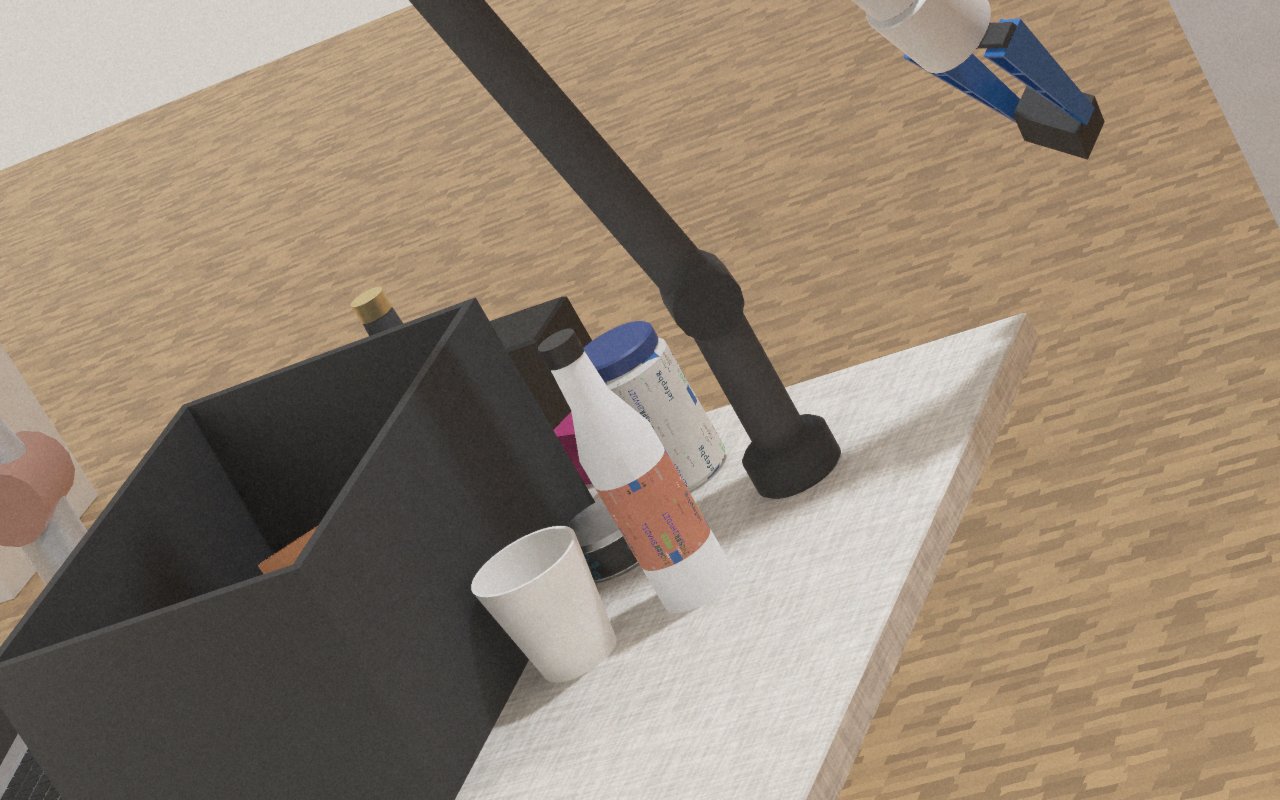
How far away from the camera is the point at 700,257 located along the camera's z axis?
105.45 inches

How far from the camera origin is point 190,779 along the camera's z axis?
2607 millimetres

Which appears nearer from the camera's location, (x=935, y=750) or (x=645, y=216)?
(x=645, y=216)

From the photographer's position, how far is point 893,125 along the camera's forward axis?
5.60 m

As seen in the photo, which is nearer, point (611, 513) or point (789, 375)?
point (611, 513)

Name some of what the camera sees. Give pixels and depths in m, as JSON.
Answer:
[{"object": "cup", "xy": [548, 603], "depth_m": 2.605}]

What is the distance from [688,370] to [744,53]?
4.458 ft

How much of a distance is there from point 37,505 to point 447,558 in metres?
0.62

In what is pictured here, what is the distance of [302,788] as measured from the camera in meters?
2.58

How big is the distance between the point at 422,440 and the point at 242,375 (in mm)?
3533

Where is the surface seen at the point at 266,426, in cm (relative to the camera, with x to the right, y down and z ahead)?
(-31.1, 2.2, 291.5)

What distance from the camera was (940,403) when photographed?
2.74 m

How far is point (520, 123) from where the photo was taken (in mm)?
2622

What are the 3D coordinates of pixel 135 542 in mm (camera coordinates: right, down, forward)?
(-405, 114, 2811)

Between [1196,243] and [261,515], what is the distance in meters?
1.98

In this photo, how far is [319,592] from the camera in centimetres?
248.8

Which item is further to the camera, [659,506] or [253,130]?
[253,130]

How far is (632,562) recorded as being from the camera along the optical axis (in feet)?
9.04
